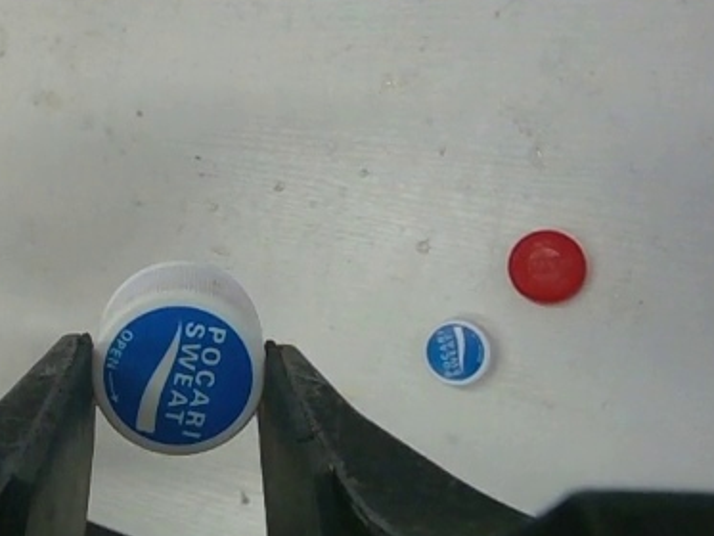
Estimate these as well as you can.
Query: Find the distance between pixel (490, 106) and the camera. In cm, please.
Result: Approximately 40.1 cm.
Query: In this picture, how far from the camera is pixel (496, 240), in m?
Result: The camera is 0.395 m from pixel (496, 240).
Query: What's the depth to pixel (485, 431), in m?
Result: Depth: 0.388 m.
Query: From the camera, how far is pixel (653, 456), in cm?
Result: That's 37.2 cm.
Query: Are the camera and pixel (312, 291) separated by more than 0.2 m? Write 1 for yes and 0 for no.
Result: 1
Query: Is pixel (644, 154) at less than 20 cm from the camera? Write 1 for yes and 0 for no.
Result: 0
